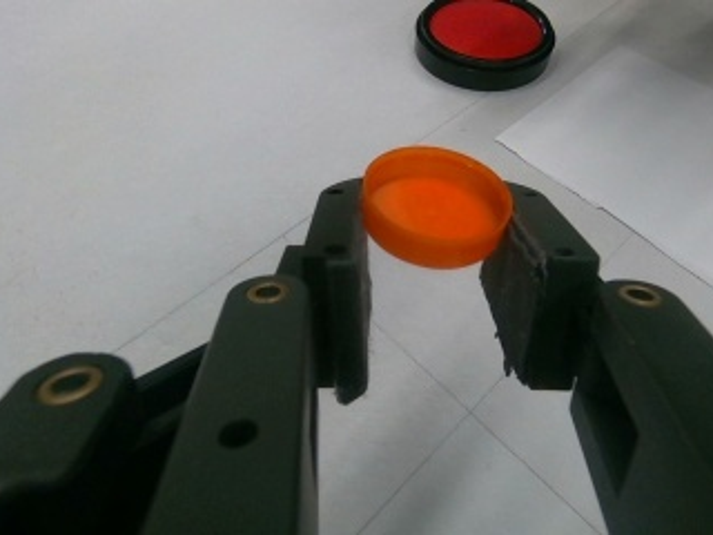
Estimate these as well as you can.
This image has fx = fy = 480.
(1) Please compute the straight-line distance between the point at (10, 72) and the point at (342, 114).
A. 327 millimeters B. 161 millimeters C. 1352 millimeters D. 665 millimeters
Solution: B. 161 millimeters
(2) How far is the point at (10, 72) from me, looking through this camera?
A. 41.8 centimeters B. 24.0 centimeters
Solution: B. 24.0 centimeters
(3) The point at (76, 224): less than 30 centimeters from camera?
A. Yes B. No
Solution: A. Yes
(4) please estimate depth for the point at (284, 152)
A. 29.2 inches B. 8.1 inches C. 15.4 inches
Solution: B. 8.1 inches
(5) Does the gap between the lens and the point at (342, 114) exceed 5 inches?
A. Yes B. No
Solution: A. Yes
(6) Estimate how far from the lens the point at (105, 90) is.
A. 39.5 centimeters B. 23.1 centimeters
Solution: B. 23.1 centimeters
